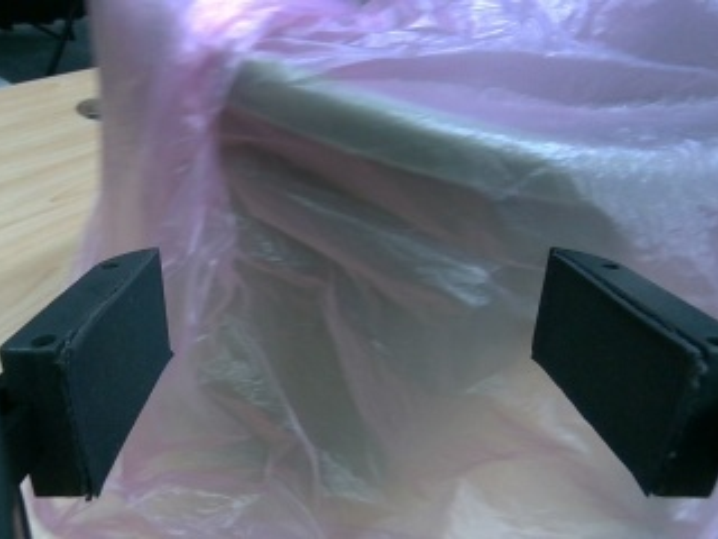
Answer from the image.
Tell me how much more distant point (57, 113) is than point (57, 371).
14.2 inches
I need to know: is point (70, 64) over 100 inches from the camera?
No
how far away is point (34, 281) from the camera in this shot
10.9 inches
So how far away from us is point (30, 156) in this picture?
14.4 inches
Which of the two, point (66, 389) or point (93, 131), is further from the camera?
Point (93, 131)
Roughly how far is point (34, 281) from point (70, 64) in the actual scene?
80.8 inches
